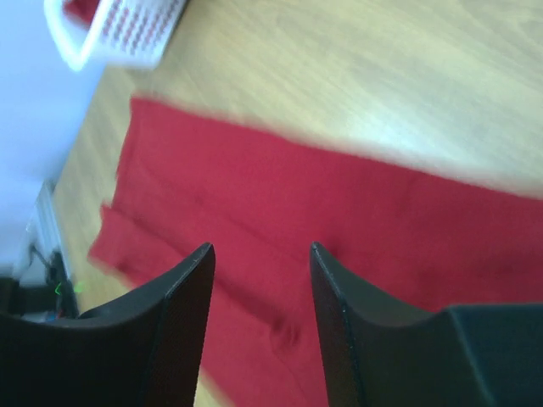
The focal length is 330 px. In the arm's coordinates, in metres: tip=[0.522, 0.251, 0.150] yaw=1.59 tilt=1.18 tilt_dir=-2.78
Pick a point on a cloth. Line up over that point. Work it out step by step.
Cloth: pixel (439, 242)
Where the gripper would land: (370, 254)
Error right in the image ≈ 0.047 m
Error up in the image ≈ 0.006 m
Image right, in the arm's axes = (cos(yaw), sin(yaw)) = (cos(1.59), sin(1.59)) = (-0.019, 1.000)
Image up, in the arm's axes = (-sin(yaw), cos(yaw)) = (-1.000, -0.019)
Move = error right · image right + error up · image up = 0.047 · (-0.019, 1.000) + 0.006 · (-1.000, -0.019) = (-0.007, 0.047) m
Goal = tip + move = (0.522, 0.251) + (-0.007, 0.047) = (0.515, 0.298) m
Length of the move = √((-0.007)² + 0.047²) = 0.048 m
Lined up to begin with (within 0.02 m)? 0.048 ≥ 0.02, so no
